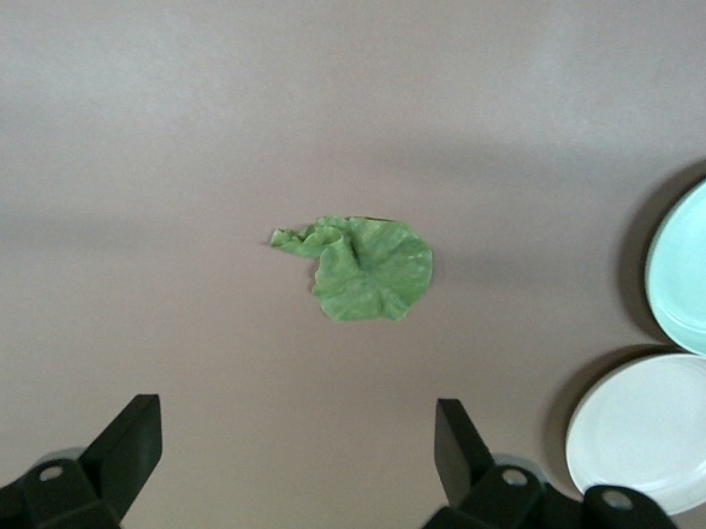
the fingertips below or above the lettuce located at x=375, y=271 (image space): below
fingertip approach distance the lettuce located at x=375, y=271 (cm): 28.0
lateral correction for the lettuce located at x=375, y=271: right
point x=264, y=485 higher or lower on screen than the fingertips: lower
